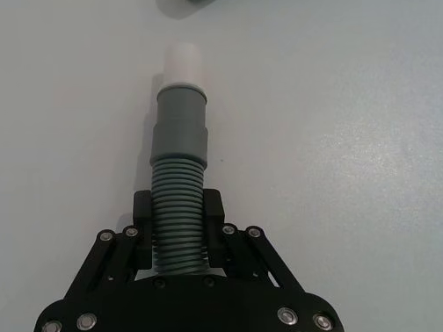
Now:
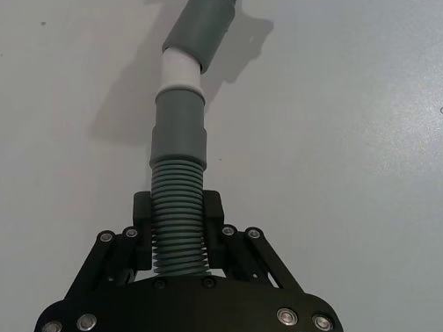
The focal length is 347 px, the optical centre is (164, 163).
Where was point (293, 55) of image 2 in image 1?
[344, 54]
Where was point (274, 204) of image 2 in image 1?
[297, 232]
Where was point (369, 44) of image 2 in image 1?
[433, 66]
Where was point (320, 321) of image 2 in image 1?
on the gripper
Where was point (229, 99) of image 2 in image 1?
[261, 85]
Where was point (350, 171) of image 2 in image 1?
[394, 212]
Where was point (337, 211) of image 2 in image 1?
[374, 259]
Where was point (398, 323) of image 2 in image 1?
out of view
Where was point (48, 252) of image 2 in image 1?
out of view
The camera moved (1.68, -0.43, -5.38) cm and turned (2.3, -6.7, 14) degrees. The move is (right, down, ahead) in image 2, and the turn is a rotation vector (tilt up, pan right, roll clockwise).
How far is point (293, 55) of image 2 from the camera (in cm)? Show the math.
Match in image 1: (344, 54)
Lens distortion: small
Corrected for the turn = (344, 54) rotated by (-2.3, 6.7, -14) degrees = (363, 15)
Parallax in x = 363 - 293 = 70 px
Pixels from centre = 363 - 164 = 199 px
Depth = (focal length · move right - pixels from centre · move ahead) / parallax = (347 · 1.68 - 199 · (-5.38)) / 70 = (582.96 - (-1070.62)) / 70 = 1653.58 / 70 = 23.6 cm
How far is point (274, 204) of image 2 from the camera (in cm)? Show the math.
Match in image 1: (297, 232)
Lens distortion: small
Corrected for the turn = (297, 232) rotated by (-2.3, 6.7, -14) degrees = (362, 209)
Parallax in x = 362 - 274 = 88 px
Pixels from centre = 362 - 164 = 198 px
Depth = (focal length · move right - pixels from centre · move ahead) / parallax = (347 · 1.68 - 198 · (-5.38)) / 88 = (582.96 - (-1065.24)) / 88 = 1648.2 / 88 = 18.7 cm
